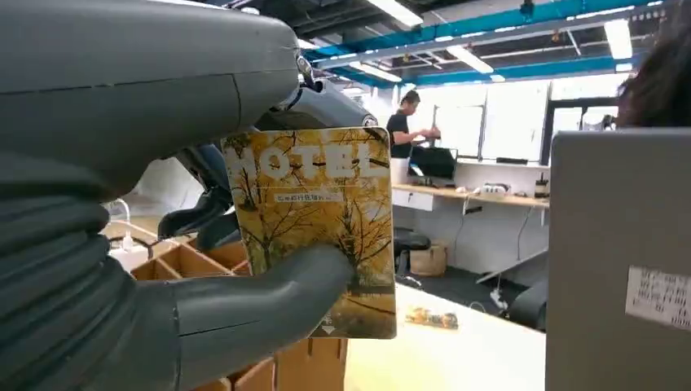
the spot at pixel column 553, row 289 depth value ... 8.0 in
